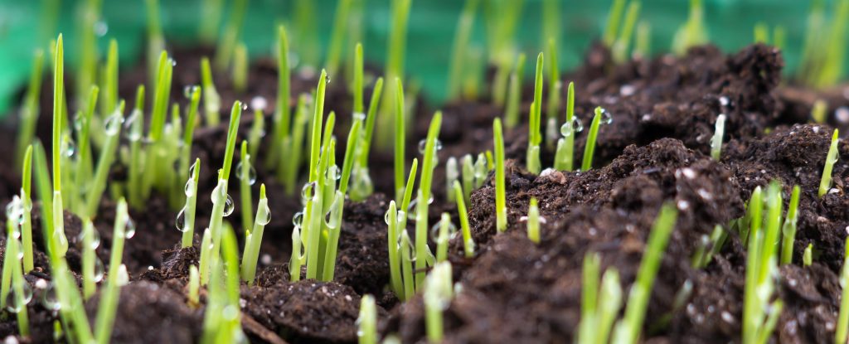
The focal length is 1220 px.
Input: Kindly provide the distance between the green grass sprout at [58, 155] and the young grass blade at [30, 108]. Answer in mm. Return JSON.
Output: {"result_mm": 91}
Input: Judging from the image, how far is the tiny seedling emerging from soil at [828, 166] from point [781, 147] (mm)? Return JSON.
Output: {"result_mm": 11}
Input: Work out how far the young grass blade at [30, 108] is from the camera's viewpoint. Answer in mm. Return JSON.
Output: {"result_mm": 302}
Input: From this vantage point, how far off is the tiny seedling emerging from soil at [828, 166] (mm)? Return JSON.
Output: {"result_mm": 227}
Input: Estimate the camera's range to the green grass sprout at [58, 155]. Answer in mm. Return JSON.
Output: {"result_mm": 218}
